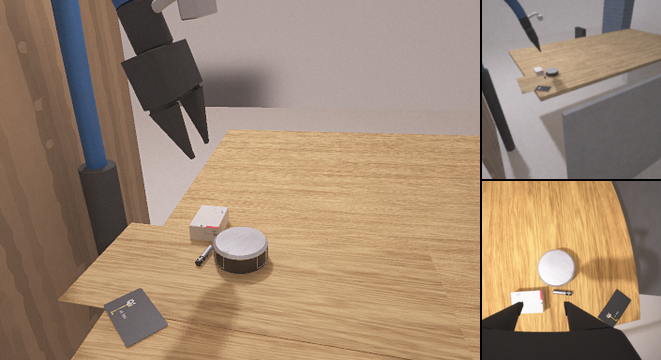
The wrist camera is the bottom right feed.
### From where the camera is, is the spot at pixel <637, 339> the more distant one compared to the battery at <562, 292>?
yes

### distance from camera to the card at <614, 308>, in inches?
13.6 in

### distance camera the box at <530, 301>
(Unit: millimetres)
306 mm

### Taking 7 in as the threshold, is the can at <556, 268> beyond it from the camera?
yes

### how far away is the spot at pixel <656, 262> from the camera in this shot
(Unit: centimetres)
66.6 cm

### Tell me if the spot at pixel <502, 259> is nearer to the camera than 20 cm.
no

